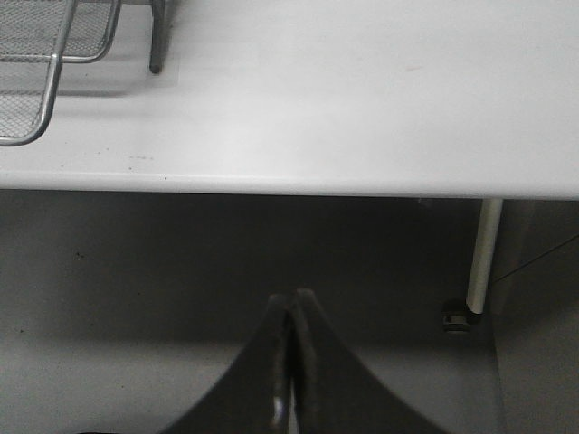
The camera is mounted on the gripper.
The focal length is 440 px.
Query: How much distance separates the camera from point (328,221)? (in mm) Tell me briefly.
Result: Point (328,221) lies at roughly 1179 mm from the camera.
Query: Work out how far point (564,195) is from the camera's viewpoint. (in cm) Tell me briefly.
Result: The depth of point (564,195) is 37.8 cm.
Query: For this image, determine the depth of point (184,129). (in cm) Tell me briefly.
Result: From where the picture was taken, point (184,129) is about 39.8 cm away.
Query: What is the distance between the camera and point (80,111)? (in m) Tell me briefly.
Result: The estimated depth of point (80,111) from the camera is 0.406 m.
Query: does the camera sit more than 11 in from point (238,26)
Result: yes
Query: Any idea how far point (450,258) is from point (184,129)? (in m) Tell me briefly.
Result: Measured in 3D, the distance from point (450,258) to point (184,129) is 0.924 m.
